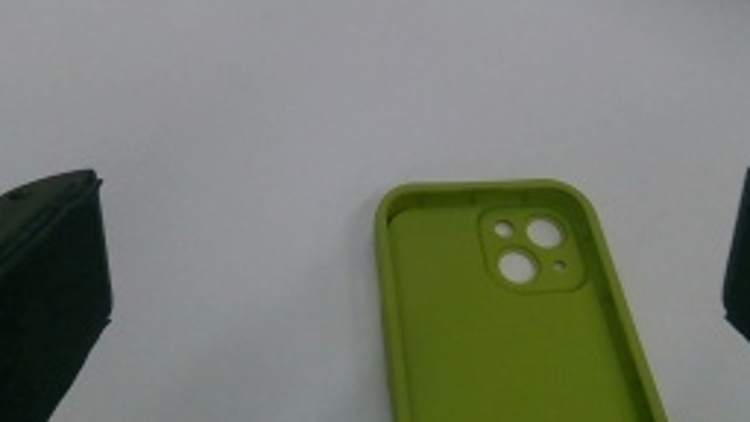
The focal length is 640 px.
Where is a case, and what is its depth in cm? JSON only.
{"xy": [520, 373], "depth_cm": 19.1}
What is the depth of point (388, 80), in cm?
27.1
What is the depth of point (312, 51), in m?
0.281
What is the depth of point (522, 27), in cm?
29.5
